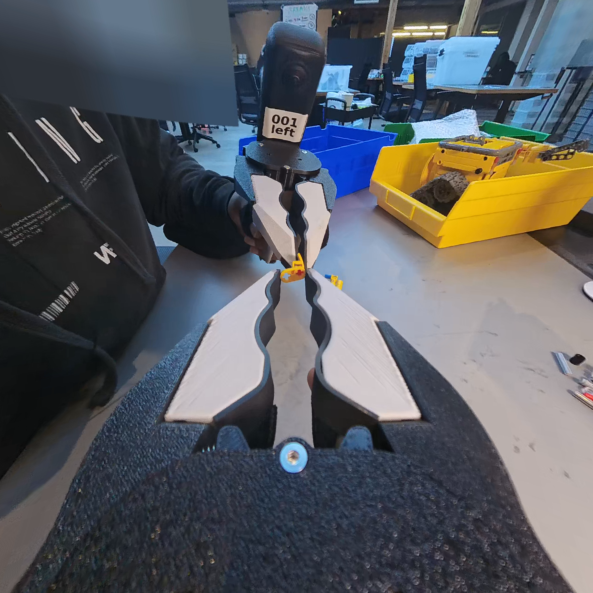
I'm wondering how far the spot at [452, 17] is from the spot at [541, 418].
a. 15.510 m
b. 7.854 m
b
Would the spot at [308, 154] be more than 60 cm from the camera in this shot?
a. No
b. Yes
a
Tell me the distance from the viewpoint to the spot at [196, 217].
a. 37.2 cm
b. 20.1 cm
a
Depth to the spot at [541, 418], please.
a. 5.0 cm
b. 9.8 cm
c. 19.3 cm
c
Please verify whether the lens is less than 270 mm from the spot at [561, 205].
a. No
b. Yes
a
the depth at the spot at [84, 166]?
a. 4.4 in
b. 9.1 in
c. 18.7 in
b
